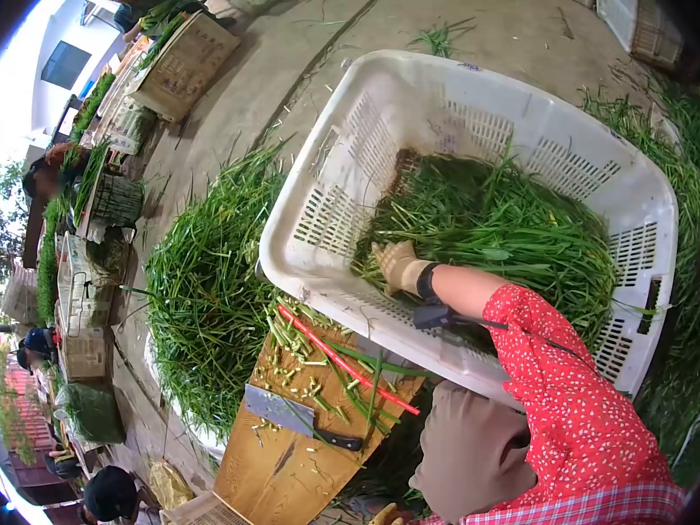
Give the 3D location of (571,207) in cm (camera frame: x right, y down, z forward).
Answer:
(51.2, -13.4, 45.3)

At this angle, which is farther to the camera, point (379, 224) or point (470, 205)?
point (379, 224)

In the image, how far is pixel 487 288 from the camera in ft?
1.139

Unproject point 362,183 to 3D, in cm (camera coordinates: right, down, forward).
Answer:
(2.9, -18.3, 60.4)

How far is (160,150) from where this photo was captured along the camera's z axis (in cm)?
126.4

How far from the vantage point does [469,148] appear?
0.576 meters

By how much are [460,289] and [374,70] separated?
0.423 metres

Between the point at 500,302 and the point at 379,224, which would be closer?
the point at 500,302

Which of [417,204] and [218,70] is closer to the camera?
[417,204]

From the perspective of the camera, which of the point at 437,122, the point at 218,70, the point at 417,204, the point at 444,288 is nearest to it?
the point at 444,288

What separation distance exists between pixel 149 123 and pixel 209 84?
23.07 inches

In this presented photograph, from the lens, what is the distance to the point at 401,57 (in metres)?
0.372

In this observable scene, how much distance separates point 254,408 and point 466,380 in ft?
1.501

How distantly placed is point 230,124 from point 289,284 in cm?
105.3

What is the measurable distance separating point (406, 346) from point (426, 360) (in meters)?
0.032

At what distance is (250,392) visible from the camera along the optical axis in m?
0.514

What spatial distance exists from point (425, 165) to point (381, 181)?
130 mm

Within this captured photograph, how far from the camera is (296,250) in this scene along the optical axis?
0.471m

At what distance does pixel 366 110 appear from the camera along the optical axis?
1.589 feet

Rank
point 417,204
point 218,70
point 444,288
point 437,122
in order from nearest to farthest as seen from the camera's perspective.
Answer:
point 444,288, point 437,122, point 417,204, point 218,70

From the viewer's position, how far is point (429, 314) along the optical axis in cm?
40.8

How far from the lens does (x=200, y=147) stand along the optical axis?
1.102m

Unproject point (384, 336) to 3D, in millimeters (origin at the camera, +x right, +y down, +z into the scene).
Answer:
(45, 95, 333)
